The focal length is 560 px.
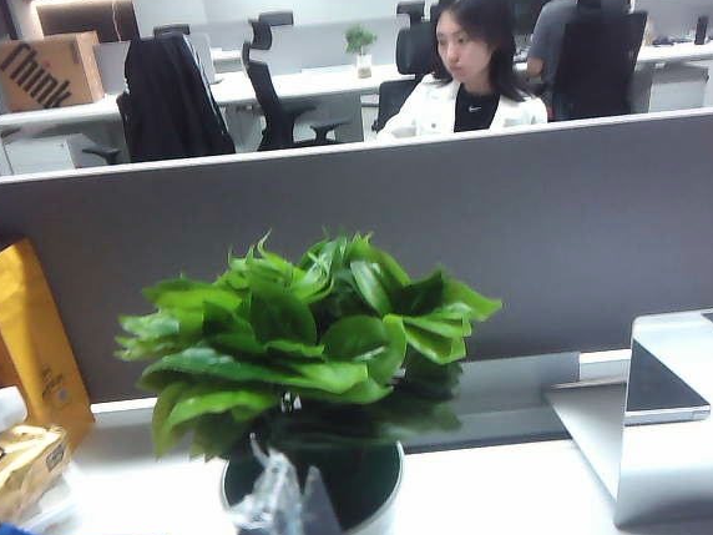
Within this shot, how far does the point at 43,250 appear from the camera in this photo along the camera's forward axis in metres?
0.69

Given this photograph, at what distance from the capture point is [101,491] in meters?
0.68

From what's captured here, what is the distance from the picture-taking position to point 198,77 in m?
2.35

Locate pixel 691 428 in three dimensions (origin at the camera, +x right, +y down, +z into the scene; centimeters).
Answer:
(30.4, 14.6, 51.9)

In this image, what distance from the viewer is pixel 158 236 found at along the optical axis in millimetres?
688

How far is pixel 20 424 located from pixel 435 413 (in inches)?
19.67

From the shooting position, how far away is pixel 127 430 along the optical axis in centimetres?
77.8

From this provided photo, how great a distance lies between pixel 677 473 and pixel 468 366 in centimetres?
27.4

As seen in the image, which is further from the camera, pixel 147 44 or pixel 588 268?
pixel 147 44

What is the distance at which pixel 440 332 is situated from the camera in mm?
390

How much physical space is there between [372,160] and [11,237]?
441mm

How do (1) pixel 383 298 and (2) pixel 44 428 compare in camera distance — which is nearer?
(1) pixel 383 298

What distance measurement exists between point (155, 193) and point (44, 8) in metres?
4.16

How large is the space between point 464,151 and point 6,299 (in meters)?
0.55

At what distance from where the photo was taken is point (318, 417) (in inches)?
14.61

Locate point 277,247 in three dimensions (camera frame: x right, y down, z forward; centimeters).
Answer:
(-9.7, -2.5, 69.3)

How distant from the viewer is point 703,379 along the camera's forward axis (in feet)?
1.65

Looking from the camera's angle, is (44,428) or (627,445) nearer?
(627,445)

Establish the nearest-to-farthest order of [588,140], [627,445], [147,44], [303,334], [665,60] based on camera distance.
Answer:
[303,334] < [627,445] < [588,140] < [147,44] < [665,60]

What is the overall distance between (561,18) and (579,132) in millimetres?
1937

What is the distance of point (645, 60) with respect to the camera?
10.880 ft

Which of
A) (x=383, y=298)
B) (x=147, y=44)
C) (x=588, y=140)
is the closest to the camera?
(x=383, y=298)

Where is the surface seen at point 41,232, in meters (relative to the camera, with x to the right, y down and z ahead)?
(-0.378, -0.042, 0.680)
